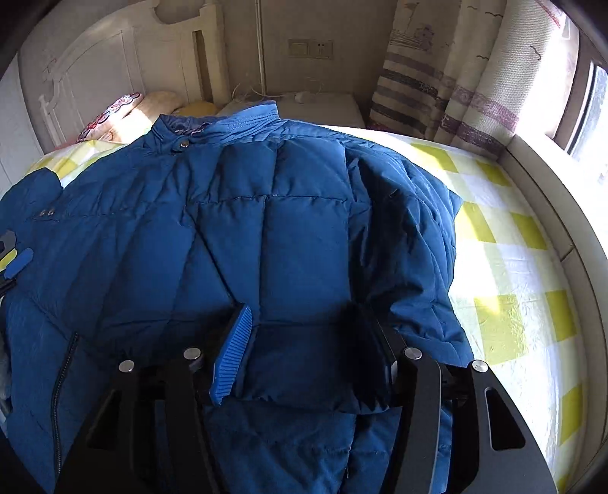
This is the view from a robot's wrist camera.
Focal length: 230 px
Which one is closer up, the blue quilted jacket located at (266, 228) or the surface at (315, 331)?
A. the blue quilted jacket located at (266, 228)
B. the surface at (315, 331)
B
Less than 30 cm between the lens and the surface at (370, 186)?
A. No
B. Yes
B
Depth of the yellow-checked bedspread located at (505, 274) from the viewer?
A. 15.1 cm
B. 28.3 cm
A
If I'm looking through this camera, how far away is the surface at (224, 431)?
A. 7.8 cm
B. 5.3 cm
A
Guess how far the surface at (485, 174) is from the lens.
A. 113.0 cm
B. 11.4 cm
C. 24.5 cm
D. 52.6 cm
C
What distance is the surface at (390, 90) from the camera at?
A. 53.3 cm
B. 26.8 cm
A
